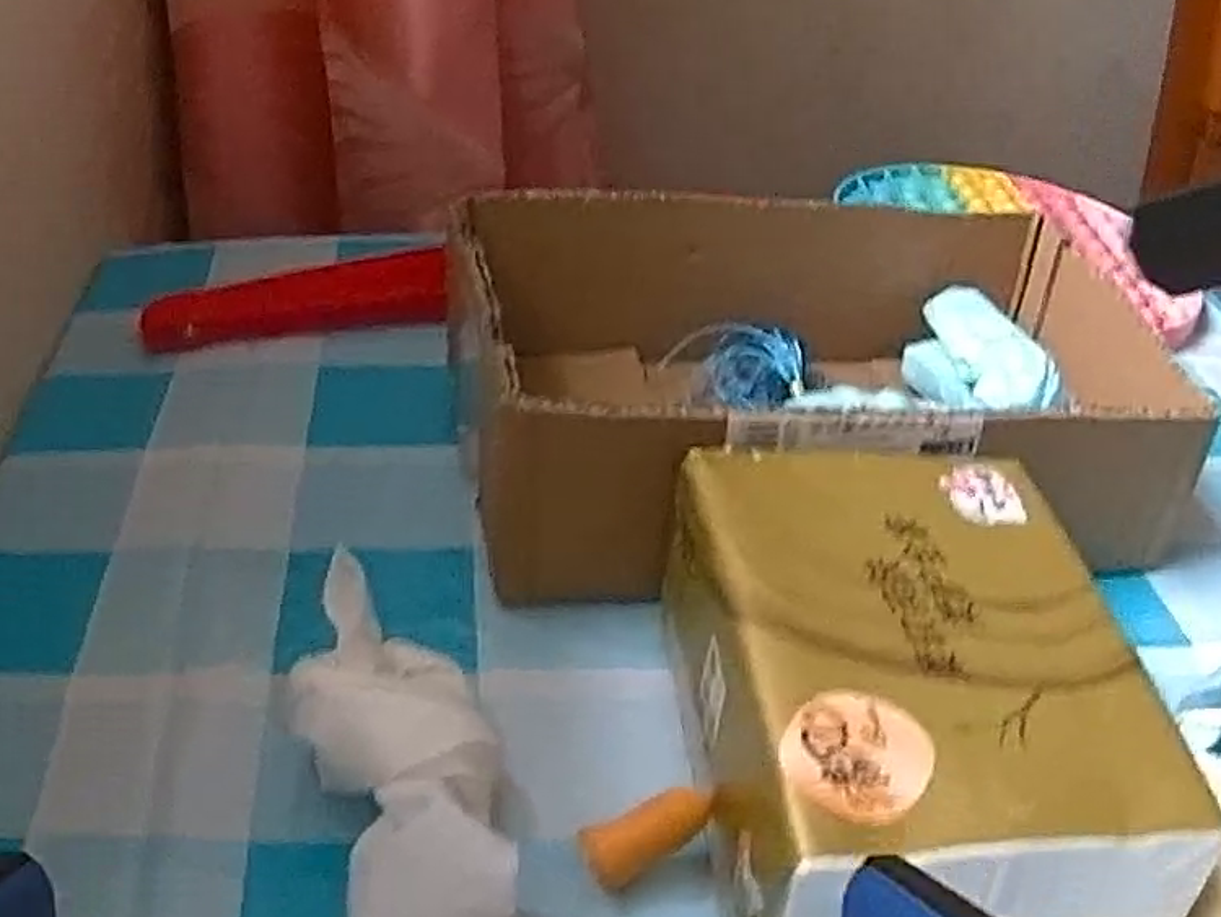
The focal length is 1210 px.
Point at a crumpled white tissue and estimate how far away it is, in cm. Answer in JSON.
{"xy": [406, 764], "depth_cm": 26.1}
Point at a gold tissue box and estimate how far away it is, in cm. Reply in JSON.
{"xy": [919, 740], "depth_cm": 21.6}
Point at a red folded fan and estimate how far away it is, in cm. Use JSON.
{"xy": [300, 300], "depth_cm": 47.5}
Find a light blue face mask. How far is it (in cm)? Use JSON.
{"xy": [975, 349], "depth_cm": 38.8}
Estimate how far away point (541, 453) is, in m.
0.305
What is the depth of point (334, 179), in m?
0.661
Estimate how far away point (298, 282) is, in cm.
48.4
